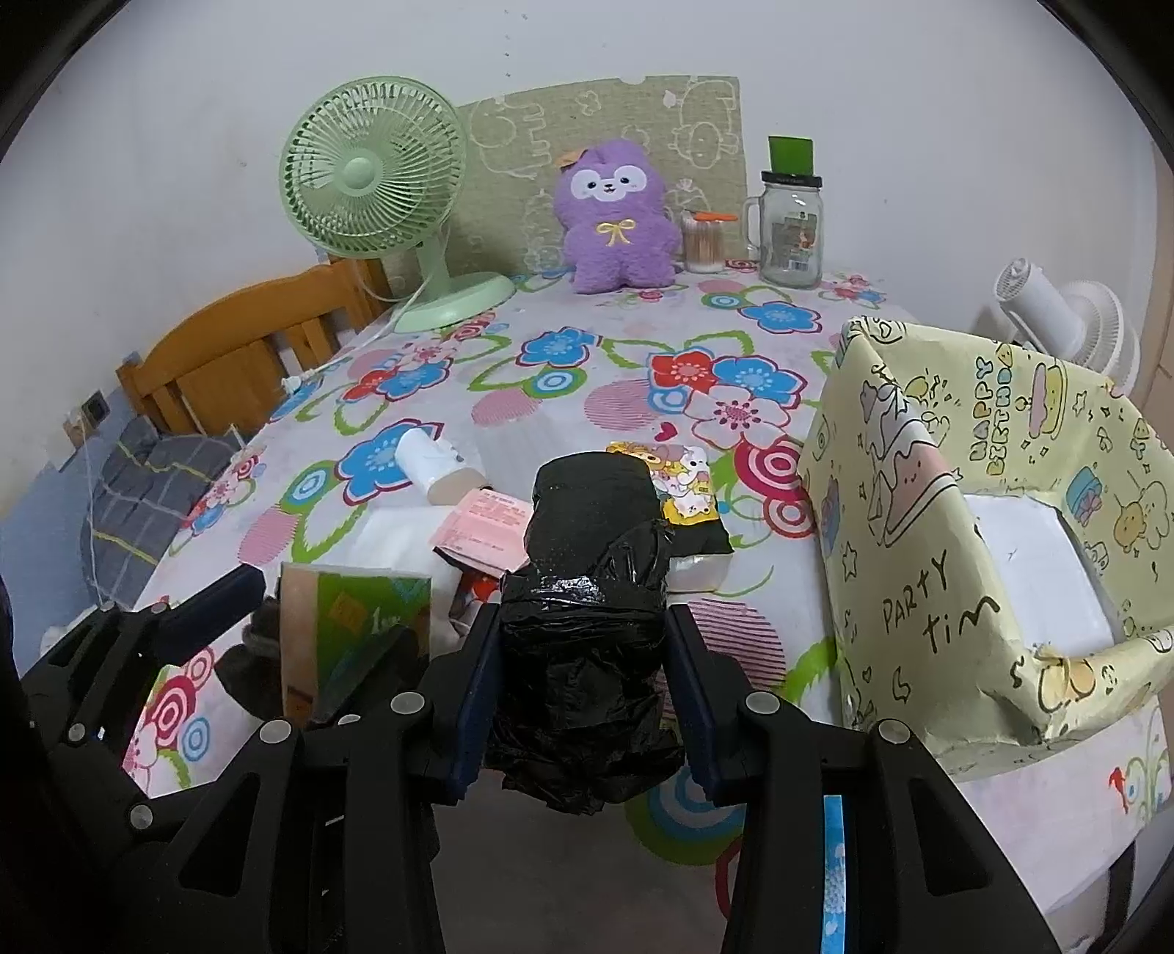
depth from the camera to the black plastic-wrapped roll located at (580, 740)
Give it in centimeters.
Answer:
Maybe 10 centimeters.
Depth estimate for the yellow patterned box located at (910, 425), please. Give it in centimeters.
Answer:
10 centimeters or so.
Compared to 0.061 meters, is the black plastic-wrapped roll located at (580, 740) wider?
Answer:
Nope.
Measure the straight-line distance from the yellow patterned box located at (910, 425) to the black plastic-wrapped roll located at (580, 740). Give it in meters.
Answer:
I'd say 0.12 meters.
